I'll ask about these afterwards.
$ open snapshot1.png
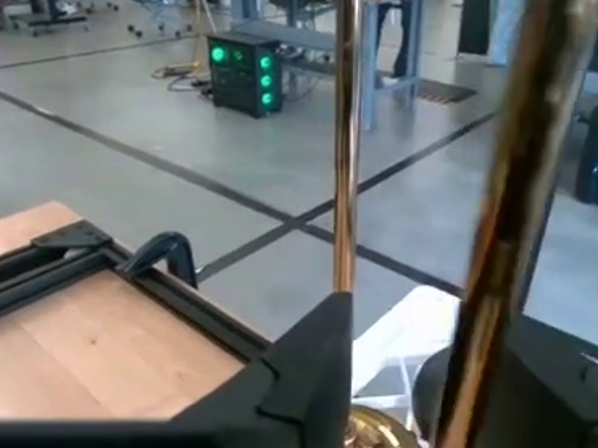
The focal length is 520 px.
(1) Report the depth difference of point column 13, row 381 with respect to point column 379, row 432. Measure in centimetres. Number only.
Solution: 24.7
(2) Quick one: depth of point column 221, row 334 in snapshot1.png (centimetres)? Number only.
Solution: 47.4
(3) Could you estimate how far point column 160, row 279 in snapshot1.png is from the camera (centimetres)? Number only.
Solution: 54.0
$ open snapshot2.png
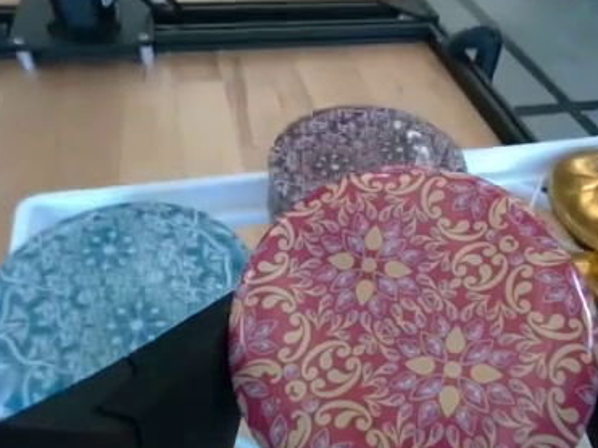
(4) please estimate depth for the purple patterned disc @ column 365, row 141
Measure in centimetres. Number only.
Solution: 16.1
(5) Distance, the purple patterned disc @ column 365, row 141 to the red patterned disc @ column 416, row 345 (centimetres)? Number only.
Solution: 9.1
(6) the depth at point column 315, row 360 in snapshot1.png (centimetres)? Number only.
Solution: 7.4
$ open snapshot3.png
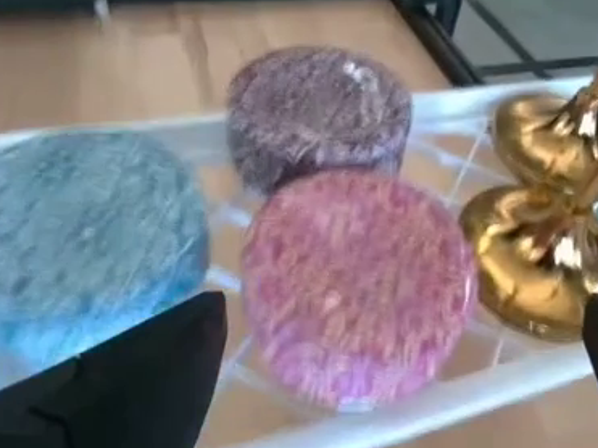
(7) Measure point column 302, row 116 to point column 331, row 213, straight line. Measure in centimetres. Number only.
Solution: 4.0
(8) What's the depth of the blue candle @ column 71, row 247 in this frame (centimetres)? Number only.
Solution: 12.7
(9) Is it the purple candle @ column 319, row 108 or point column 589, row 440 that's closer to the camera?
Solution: purple candle @ column 319, row 108
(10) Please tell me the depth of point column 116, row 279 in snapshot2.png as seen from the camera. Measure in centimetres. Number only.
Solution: 12.4
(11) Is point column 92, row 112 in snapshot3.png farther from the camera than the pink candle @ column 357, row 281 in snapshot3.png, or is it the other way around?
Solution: point column 92, row 112 in snapshot3.png
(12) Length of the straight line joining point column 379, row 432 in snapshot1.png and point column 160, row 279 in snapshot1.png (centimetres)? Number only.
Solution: 38.0
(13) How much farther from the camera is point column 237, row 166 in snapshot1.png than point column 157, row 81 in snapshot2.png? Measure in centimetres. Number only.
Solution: 238.3
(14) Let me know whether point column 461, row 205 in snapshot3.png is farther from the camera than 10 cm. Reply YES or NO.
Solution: YES
